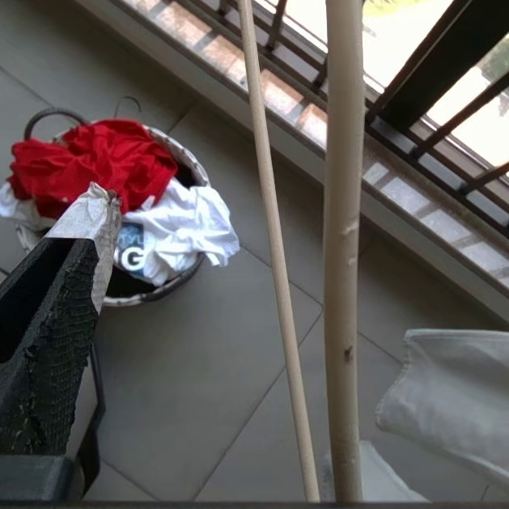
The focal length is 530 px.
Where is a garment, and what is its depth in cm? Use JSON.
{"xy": [91, 161], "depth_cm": 92.5}
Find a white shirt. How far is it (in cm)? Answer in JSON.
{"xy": [180, 231], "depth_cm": 97.8}
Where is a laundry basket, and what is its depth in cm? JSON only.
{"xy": [193, 164], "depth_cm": 103.1}
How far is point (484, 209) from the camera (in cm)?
109.6
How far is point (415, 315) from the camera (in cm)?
136.1
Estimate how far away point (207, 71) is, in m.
1.17
